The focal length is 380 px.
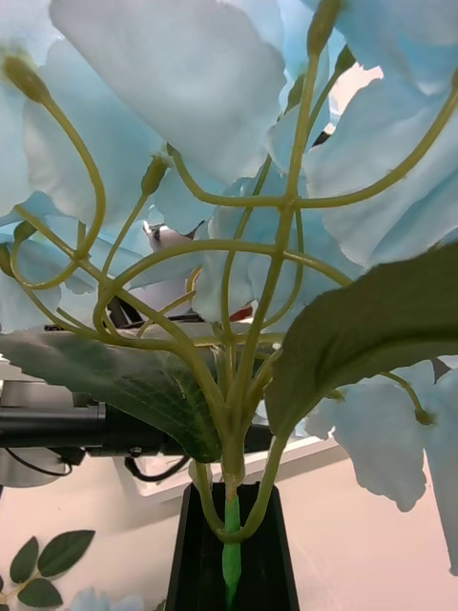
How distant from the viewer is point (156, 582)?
0.46m

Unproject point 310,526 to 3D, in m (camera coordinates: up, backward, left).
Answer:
(-0.291, -0.492, -0.114)

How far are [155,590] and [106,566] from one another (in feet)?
0.26

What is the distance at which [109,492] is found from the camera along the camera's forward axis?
0.59m

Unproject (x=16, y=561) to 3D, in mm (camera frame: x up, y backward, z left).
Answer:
(-345, -502, 281)

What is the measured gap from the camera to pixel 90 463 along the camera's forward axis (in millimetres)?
642

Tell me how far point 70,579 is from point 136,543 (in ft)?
0.29

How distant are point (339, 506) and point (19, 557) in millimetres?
443

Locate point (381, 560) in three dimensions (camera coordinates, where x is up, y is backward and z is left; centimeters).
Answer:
(-30.4, -44.3, -18.8)

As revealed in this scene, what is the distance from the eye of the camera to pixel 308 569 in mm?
448

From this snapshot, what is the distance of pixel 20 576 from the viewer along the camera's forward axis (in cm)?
48.6

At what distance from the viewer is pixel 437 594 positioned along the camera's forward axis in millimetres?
407

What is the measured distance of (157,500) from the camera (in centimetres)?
52.9

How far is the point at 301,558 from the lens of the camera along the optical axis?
0.46m

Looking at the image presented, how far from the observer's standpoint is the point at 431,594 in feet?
1.34
